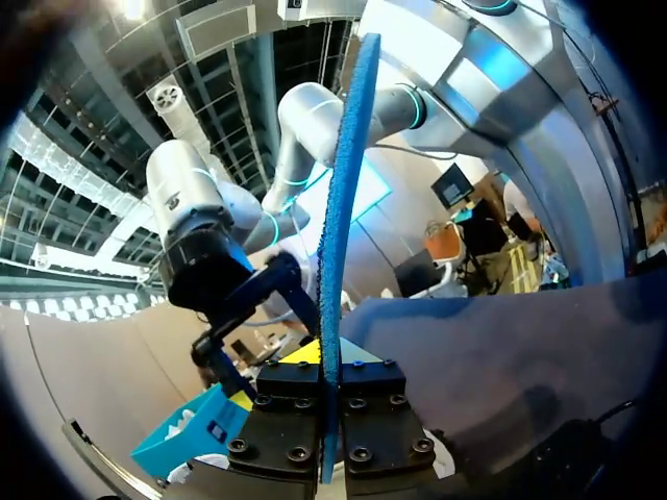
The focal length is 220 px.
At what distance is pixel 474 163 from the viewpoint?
213.2cm

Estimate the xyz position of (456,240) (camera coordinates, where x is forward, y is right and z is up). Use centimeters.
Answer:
(157.8, 101.1, 12.2)

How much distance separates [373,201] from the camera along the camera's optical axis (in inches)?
74.37

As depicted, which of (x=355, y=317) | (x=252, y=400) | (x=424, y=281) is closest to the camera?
(x=252, y=400)

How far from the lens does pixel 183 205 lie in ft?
0.63

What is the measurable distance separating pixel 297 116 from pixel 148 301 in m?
7.16

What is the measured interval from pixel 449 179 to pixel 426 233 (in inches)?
34.46

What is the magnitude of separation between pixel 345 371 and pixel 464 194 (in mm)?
2499

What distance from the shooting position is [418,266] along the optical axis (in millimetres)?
1444

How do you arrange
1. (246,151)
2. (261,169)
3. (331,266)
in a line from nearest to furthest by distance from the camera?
(331,266), (246,151), (261,169)

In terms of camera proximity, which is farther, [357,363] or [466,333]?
[466,333]

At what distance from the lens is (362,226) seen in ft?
7.18

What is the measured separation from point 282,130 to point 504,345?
1.791ft

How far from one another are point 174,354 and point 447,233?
3.01 meters

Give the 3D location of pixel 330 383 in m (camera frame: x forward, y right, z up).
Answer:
(0.076, 0.000, -0.051)

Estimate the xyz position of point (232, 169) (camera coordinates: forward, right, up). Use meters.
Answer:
(5.637, -2.887, 2.508)

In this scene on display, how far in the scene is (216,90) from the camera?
3.26 m

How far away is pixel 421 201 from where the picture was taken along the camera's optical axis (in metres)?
2.32

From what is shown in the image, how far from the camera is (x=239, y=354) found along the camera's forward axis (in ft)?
5.31

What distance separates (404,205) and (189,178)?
7.438 feet

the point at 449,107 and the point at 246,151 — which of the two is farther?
the point at 246,151

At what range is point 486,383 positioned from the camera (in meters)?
0.18

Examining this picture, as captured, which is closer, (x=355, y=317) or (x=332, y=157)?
(x=332, y=157)
